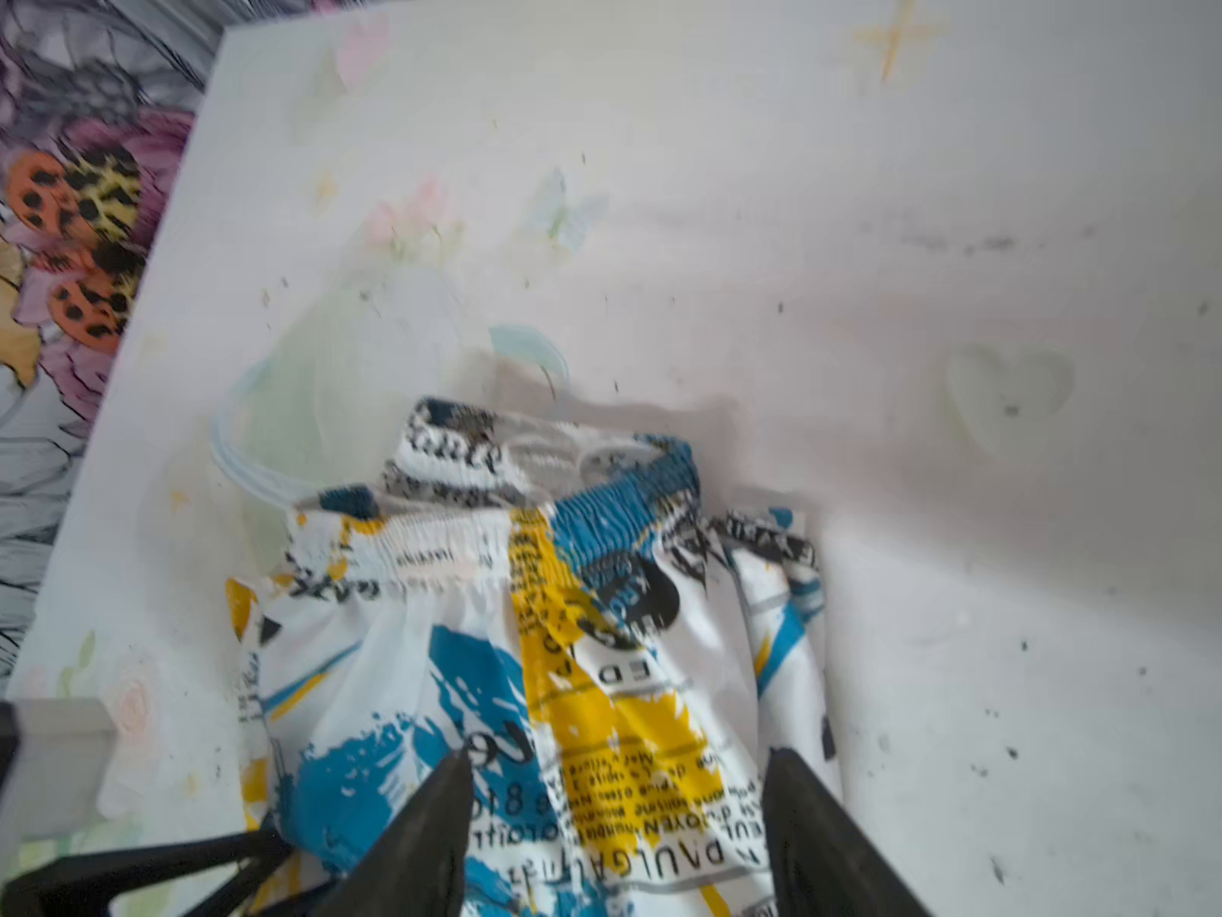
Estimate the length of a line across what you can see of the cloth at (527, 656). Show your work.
True span ~ 22.5 cm
Endpoints: (243, 656), (822, 656)
Span in the image = 822 - 243 = 579 px
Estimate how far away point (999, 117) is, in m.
0.174
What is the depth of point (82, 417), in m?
0.443
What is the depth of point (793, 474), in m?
0.184
